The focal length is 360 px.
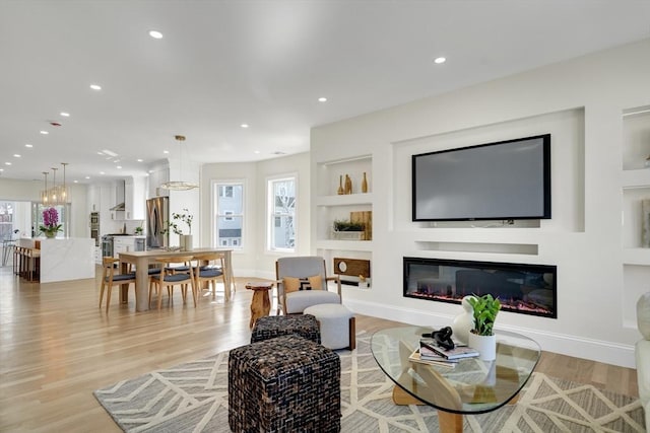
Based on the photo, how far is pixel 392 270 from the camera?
453 cm

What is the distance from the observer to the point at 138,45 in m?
2.95

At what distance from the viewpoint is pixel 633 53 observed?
3023 mm

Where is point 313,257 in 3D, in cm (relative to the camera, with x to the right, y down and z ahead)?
(-15, 51, 453)

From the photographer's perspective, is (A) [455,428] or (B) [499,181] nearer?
(A) [455,428]

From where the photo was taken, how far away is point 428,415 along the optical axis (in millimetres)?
2252

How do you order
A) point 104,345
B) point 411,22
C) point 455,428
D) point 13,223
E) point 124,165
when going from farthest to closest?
point 13,223 > point 124,165 > point 104,345 > point 411,22 > point 455,428

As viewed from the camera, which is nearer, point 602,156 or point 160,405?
point 160,405

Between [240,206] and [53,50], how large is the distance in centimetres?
557

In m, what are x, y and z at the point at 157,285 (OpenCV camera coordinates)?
(-2.80, 1.16, 5.99)

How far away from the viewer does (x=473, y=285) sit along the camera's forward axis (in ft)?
12.9

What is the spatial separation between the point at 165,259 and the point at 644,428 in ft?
17.0

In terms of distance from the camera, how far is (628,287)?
312cm

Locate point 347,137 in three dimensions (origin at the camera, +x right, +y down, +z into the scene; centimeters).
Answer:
(32, -111, 503)

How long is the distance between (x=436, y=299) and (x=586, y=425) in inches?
82.4

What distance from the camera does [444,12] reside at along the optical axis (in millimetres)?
2535

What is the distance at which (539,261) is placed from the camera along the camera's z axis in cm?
344

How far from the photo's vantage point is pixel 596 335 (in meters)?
3.14

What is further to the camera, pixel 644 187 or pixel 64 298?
pixel 64 298

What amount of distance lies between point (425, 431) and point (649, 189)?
9.32 feet

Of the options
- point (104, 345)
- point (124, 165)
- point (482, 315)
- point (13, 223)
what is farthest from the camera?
point (13, 223)

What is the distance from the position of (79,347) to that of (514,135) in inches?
192

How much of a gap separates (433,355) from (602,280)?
6.82ft
